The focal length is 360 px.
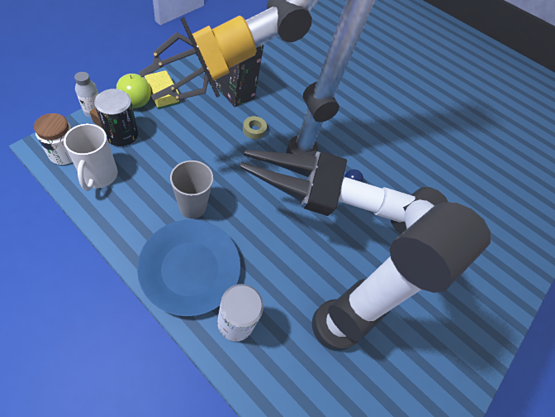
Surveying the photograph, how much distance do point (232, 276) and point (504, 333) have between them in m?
0.536

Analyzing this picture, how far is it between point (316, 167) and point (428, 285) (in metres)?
0.290

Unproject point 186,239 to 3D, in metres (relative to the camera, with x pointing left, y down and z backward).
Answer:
(0.184, 0.062, -0.697)

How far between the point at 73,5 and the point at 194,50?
2.400 metres

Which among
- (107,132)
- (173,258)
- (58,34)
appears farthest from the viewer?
(58,34)

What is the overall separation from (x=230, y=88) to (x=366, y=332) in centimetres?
64.2

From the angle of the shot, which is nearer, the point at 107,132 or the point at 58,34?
the point at 107,132

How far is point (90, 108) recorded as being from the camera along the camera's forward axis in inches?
31.16

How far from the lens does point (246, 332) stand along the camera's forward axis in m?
0.567

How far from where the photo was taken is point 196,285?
2.160ft

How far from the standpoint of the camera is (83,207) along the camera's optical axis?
2.283 ft

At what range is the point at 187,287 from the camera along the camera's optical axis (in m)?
0.652

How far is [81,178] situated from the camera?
0.638 m

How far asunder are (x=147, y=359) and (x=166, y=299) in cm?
83.6

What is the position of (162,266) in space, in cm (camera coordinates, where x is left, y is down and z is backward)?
(22.2, 11.0, -66.3)

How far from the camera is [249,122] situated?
34.42 inches

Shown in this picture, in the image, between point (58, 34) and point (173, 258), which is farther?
point (58, 34)

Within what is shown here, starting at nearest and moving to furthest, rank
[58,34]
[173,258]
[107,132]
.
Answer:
[173,258] → [107,132] → [58,34]

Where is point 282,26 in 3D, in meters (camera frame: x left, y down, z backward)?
(-0.005, -0.276, -0.543)

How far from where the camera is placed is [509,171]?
971mm

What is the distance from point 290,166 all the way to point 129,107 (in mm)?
374

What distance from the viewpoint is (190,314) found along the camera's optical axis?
609 millimetres
